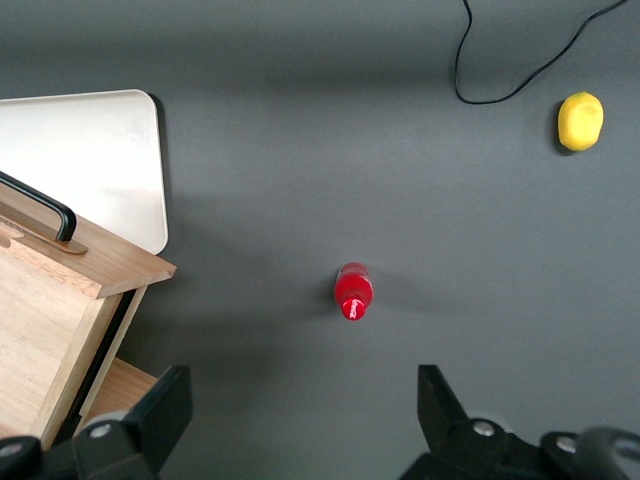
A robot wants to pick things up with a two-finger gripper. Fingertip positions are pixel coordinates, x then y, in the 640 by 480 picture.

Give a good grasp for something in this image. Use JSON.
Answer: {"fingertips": [[567, 94], [579, 153]]}

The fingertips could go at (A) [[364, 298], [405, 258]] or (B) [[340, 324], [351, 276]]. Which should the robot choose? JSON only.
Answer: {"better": "B", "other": "finger_hits_object"}

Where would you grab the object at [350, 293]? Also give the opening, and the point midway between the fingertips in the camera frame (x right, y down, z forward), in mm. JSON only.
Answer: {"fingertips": [[330, 303], [377, 312]], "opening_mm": 58, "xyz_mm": [35, 82, 468]}

